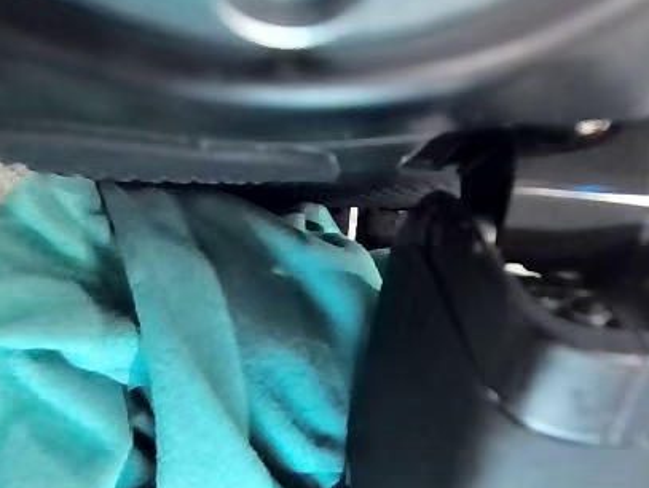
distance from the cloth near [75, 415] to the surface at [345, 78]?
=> roughly 62 mm
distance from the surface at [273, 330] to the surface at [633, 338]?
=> roughly 49 mm
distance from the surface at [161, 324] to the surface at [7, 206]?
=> roughly 35 mm
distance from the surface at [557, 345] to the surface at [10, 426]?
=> roughly 78 mm
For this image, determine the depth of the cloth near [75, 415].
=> roughly 69 mm
